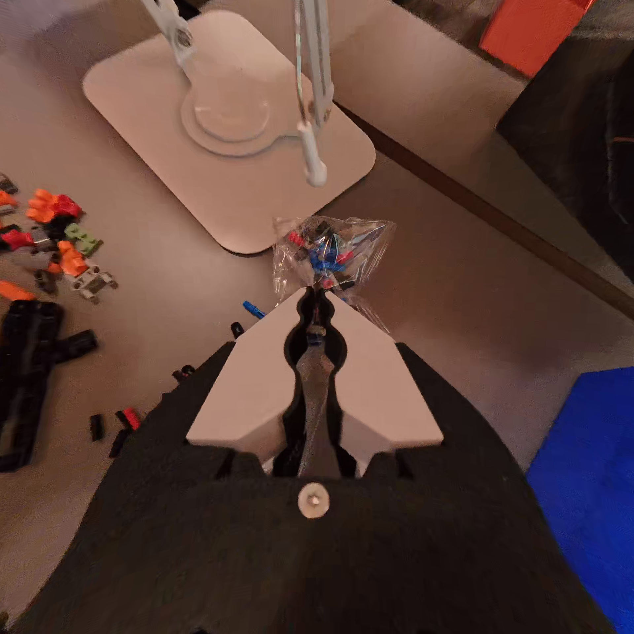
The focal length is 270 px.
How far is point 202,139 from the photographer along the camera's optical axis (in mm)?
221

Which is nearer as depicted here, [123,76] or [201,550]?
[201,550]

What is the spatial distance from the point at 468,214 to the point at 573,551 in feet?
0.777

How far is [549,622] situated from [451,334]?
19.3 centimetres

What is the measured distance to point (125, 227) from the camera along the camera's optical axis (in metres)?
0.206

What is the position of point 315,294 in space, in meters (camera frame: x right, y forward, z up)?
(-0.001, 0.142, 0.012)

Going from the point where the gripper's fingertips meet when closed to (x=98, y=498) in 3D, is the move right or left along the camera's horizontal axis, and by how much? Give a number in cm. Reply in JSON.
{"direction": "left", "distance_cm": 4.4}

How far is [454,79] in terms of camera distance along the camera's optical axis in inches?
10.91

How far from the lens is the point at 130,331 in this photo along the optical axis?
0.621 feet

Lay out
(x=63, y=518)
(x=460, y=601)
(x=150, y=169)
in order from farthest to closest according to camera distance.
(x=150, y=169) → (x=63, y=518) → (x=460, y=601)

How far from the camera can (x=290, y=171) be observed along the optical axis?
228 mm

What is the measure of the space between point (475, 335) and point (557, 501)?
0.111m

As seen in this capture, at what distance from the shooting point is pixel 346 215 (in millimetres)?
228

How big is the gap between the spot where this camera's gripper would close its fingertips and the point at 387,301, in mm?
83

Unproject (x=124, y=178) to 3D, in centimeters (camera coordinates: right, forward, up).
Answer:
(-15.6, 21.5, 11.2)

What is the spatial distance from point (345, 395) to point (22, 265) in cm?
24.5

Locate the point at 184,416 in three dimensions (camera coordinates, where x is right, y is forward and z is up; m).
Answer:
(-0.034, 0.069, -0.026)

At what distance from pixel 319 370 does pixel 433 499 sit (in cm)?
14.8

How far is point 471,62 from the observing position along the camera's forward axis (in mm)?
285

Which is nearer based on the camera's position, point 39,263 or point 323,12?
point 323,12

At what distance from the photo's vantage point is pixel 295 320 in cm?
10.5

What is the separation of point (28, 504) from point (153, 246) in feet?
0.587

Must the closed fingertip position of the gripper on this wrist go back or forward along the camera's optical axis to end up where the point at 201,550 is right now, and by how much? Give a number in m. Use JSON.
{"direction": "back", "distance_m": 0.109}

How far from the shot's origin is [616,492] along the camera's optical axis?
13.7 cm

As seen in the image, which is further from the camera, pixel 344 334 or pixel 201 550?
pixel 344 334

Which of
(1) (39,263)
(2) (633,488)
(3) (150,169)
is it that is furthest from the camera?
(3) (150,169)

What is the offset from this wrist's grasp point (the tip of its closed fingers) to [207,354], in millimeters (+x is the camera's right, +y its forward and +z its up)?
(-79, 38, -42)
